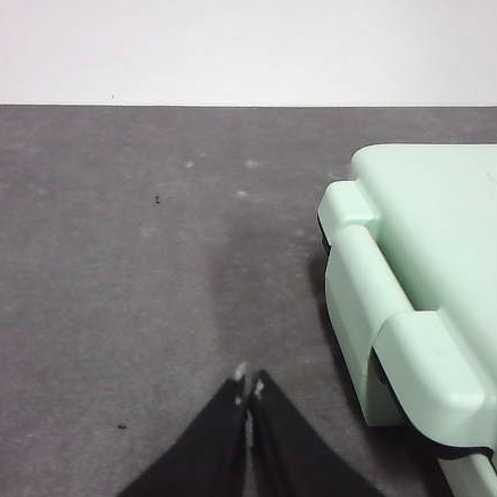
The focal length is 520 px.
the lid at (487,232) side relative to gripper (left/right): right
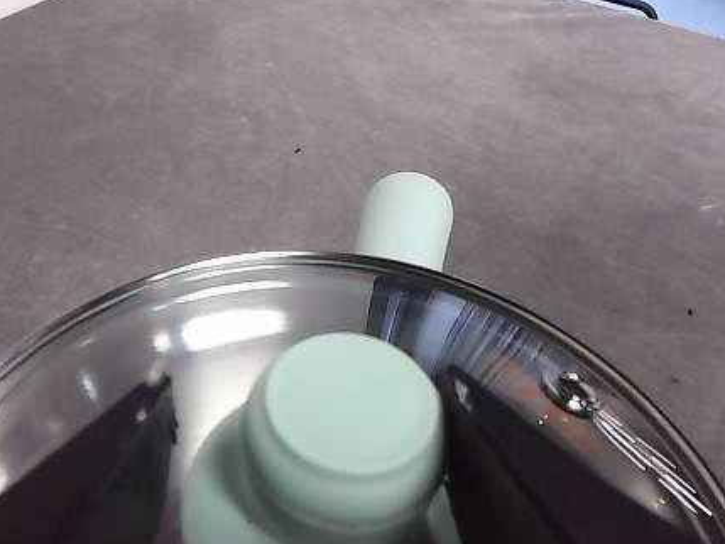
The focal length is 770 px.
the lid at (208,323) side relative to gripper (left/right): left
